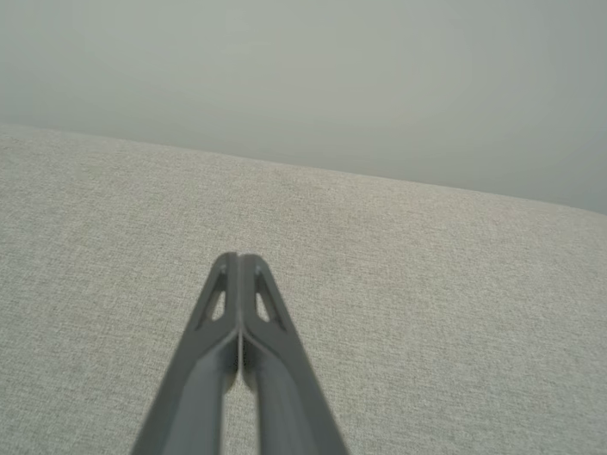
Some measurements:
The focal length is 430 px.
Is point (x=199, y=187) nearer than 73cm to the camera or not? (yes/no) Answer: yes
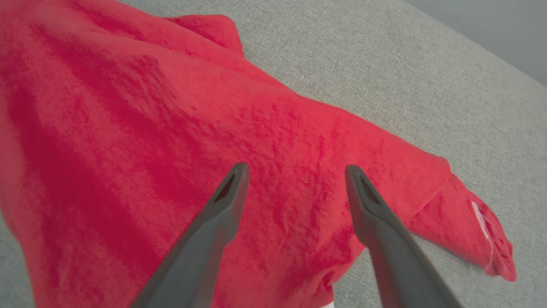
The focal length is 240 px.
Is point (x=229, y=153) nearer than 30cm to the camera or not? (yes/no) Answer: yes
